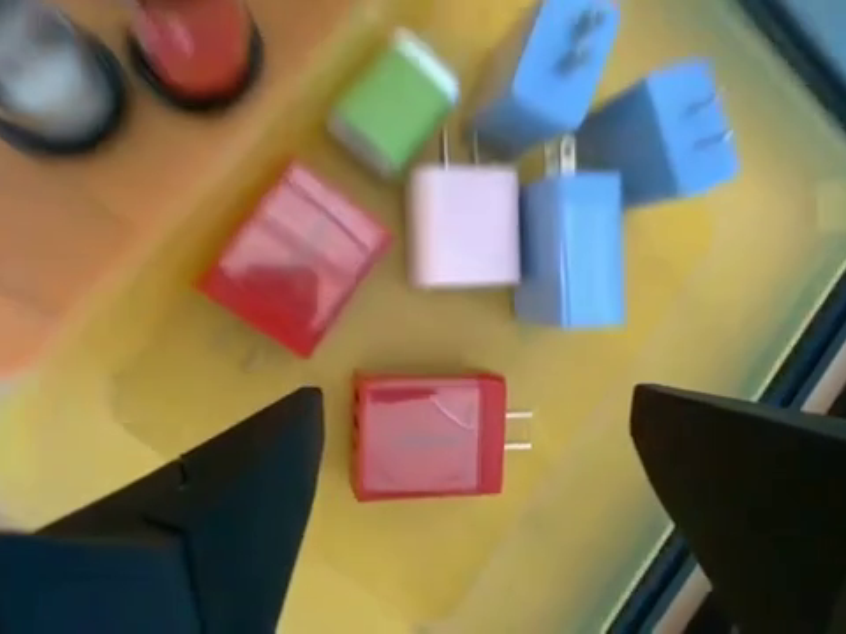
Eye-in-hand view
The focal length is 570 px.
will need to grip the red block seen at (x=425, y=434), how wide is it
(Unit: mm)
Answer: 56 mm
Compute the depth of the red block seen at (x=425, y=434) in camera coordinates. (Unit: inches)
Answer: 8.2 in
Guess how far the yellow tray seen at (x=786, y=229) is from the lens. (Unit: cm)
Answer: 28.3 cm
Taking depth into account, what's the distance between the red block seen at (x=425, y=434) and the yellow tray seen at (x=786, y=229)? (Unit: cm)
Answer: 21.2 cm
